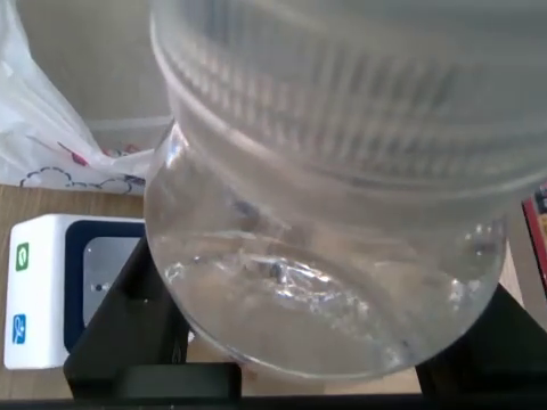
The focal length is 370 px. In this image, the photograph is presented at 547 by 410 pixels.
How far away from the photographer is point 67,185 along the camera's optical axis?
0.285m

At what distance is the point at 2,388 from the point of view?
0.774 feet

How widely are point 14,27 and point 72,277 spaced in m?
0.162

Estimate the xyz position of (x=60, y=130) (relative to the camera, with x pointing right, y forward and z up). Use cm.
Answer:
(-14.6, 24.2, 5.1)

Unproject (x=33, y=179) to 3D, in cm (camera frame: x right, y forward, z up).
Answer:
(-18.0, 26.4, 1.9)

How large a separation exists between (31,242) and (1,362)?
0.085 meters

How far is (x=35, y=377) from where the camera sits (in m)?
0.250

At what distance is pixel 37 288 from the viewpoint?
0.234 m

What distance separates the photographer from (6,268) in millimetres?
256

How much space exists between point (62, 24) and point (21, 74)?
0.144 m

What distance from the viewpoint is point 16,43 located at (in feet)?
0.706

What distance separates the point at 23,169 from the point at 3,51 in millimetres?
83

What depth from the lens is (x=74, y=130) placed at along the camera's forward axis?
0.811 ft

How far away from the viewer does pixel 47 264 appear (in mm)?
235

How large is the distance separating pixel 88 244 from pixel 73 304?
0.139 feet

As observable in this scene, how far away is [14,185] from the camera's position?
0.858ft

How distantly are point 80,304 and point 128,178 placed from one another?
117 millimetres

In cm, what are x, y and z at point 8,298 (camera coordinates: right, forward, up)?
(-18.6, 24.6, -6.6)

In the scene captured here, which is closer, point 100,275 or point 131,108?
point 100,275
